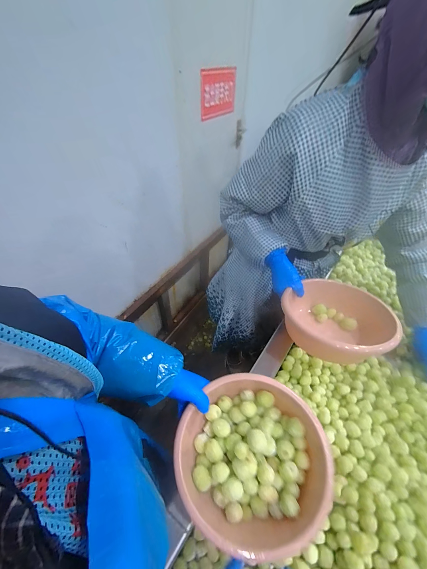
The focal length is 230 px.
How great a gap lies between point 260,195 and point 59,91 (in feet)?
2.12

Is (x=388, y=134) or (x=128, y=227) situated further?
(x=128, y=227)

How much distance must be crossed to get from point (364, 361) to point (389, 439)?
21.5 cm

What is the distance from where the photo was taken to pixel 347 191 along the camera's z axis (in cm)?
52.8

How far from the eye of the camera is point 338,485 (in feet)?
1.48

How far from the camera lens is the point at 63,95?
0.70 m

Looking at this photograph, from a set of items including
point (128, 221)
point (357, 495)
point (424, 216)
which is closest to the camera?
point (357, 495)

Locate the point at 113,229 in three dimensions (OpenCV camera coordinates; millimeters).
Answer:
(-482, -248, 1095)

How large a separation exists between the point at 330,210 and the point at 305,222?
0.06 meters

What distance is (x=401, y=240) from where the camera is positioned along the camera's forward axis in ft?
2.19

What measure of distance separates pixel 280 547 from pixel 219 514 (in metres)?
0.10

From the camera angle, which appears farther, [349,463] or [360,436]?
[360,436]

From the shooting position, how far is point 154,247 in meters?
1.36

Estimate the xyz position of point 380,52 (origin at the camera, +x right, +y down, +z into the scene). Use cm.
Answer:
(28.7, -39.6, 46.1)

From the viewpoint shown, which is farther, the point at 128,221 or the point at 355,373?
the point at 128,221

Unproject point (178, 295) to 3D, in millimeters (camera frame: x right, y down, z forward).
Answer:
(-263, 99, 1662)

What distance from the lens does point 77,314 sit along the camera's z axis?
1.137ft

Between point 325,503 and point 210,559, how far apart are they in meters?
0.30

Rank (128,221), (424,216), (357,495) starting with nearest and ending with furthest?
(357,495) < (424,216) < (128,221)

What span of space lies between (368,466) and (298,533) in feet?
0.98

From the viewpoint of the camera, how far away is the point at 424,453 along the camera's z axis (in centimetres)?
51.1

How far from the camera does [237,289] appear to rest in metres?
0.82

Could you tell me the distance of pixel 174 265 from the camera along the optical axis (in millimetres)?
1500
